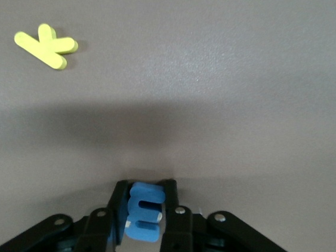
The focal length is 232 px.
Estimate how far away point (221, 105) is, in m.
0.154
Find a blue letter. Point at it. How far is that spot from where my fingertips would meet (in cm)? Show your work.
Where the fingertips would meet: pixel (145, 195), depth ≈ 16.4 cm
Blue letter: pixel (144, 211), depth ≈ 14.8 cm
Forward = object depth − fingertip depth = 14.8 − 16.4 = -1.6 cm
Right of the fingertips ≈ 0.0 cm
Down from the fingertips ≈ 0.5 cm
Distance = √(forward² + right² + down²) = √((-1.6)² + 0.0² + 0.5²) = 1.7 cm
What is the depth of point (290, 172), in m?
0.158
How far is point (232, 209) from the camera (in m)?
0.158
